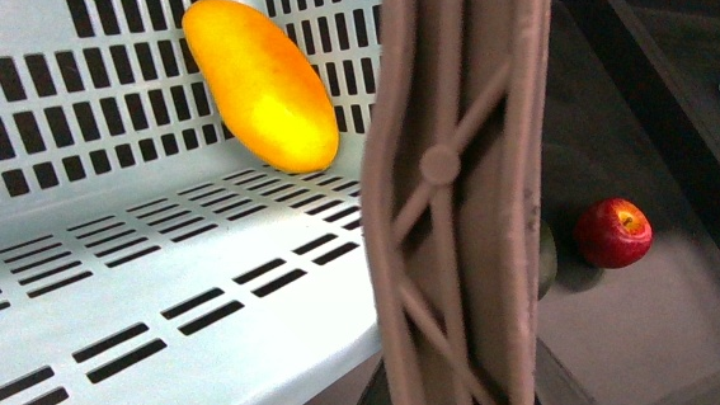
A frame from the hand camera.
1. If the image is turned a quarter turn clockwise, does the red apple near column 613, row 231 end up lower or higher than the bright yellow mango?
Lower.
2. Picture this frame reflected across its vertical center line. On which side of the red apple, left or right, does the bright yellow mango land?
Right.
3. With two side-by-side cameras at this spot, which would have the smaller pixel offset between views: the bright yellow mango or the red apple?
The red apple.
